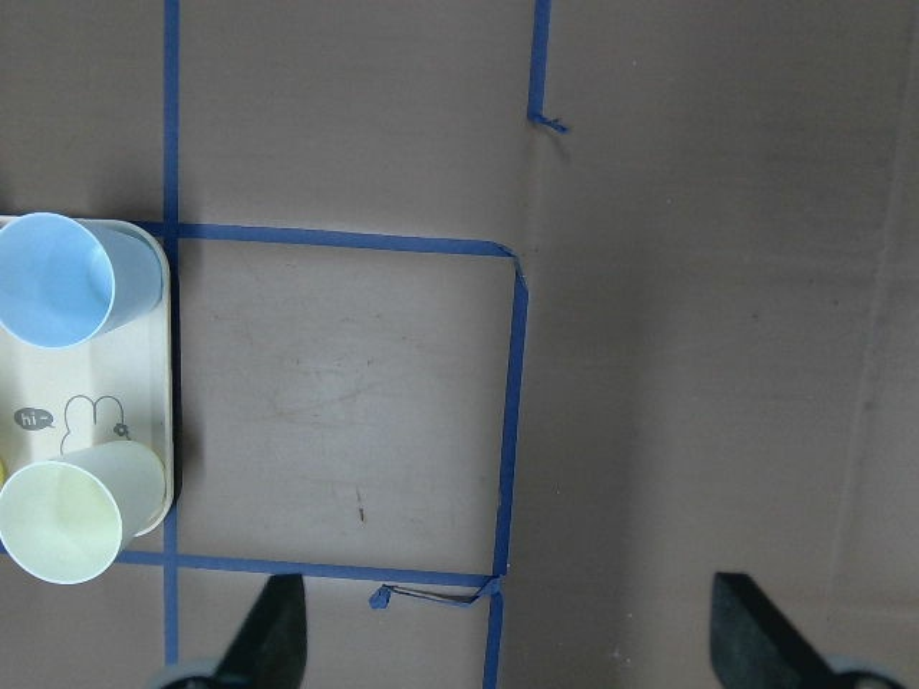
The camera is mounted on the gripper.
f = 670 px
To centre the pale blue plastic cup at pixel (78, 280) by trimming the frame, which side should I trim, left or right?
right
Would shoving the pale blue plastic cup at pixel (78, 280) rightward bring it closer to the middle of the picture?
yes
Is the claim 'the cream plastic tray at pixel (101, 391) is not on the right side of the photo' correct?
yes
